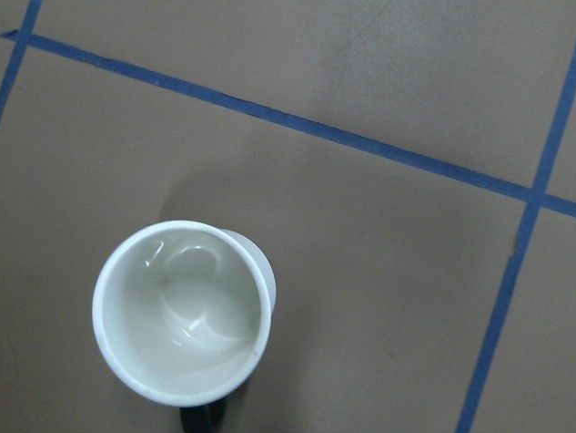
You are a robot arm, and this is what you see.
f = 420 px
**Checking: how far is point [120, 223] from point [348, 279], in cm?**
About 17.4 cm

**What's the distance to point [348, 279] from the camera position, in cm?**
About 30.5 cm

**Calculate the distance from point [298, 231] to point [305, 71]. Give it in cm.**
About 11.8 cm

